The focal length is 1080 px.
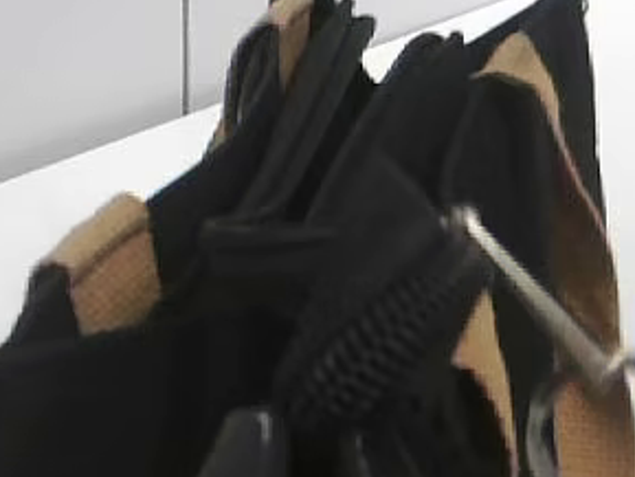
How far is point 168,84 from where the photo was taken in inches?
24.38

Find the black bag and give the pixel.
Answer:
(91,464)

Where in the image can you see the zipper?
(530, 291)

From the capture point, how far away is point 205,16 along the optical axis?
0.613 meters

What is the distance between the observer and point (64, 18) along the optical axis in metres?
0.548

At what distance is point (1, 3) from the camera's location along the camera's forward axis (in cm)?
51.8
